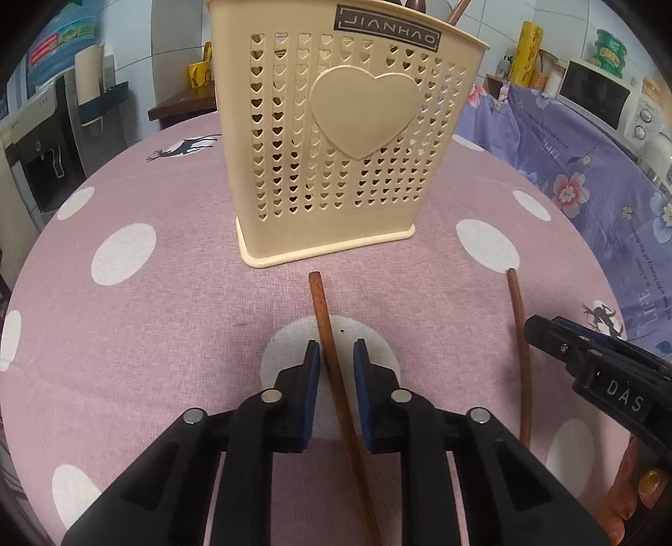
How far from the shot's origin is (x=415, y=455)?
0.053 m

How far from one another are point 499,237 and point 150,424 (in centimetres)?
30.8

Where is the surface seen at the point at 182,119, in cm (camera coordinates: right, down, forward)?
(-46.0, -48.2, 55.0)

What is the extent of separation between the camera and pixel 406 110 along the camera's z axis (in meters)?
0.104

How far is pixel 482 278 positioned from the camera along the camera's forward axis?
0.582 feet

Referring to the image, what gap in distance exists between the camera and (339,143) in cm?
11.1

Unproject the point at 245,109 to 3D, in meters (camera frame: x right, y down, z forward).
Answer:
(-0.036, -0.069, 0.082)

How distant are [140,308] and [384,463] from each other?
0.167 meters

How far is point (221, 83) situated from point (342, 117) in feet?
0.182

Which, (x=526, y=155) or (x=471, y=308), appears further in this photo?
(x=526, y=155)

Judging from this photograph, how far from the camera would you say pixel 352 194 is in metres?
0.142

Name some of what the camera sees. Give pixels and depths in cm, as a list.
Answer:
- cream plastic utensil basket (345,139): 11.0 cm

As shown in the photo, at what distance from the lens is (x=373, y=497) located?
87 mm

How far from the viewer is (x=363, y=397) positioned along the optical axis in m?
0.086

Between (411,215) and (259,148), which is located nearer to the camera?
(259,148)

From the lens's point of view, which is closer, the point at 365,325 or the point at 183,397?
the point at 183,397

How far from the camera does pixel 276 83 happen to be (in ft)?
0.254

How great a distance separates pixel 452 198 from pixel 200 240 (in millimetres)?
243
